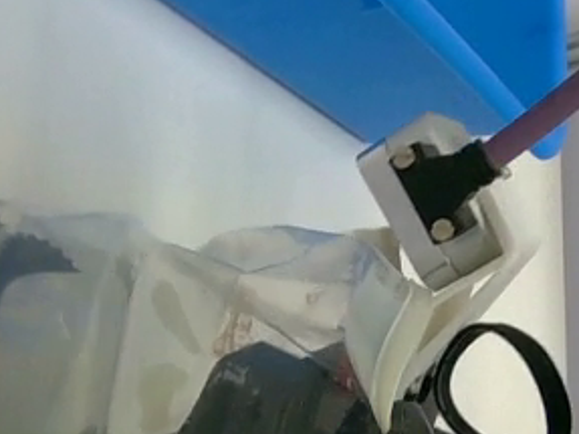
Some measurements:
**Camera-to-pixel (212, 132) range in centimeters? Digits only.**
43.0

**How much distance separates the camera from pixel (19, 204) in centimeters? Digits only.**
33.1

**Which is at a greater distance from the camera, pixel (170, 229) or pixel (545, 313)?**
pixel (545, 313)

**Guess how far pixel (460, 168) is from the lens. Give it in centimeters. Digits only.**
18.4

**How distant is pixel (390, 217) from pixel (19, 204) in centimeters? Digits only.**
19.3

